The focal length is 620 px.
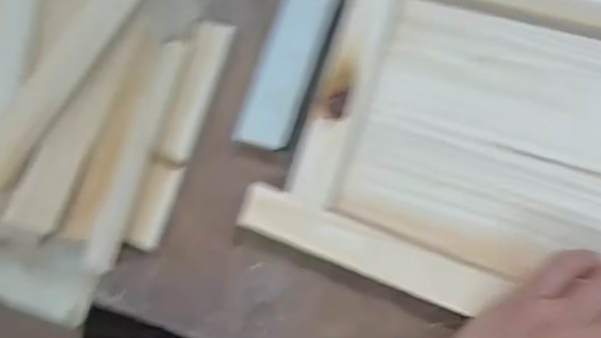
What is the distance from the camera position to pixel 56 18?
0.408 metres

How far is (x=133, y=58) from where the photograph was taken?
0.421 metres

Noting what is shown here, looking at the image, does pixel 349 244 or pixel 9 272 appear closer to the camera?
pixel 349 244

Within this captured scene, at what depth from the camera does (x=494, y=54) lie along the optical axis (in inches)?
15.76

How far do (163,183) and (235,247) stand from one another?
6.3 centimetres

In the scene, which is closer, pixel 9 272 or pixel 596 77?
pixel 596 77

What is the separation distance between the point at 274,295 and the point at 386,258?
75 millimetres

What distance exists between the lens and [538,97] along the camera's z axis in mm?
396

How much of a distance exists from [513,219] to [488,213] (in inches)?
0.61

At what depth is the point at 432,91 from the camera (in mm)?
401

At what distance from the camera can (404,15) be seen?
405 millimetres

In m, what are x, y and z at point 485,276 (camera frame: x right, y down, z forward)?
(0.115, 0.066, 0.380)

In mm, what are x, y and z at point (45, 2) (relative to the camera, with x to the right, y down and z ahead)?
(-164, -107, 409)

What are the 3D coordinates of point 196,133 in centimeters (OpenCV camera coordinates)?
(-6.9, -2.3, 41.6)

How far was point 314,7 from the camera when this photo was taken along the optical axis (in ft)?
1.357

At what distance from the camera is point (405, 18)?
1.330 feet

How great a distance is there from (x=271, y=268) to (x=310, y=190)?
0.057 meters

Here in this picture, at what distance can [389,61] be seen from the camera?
40.3 cm

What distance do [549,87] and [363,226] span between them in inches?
5.84
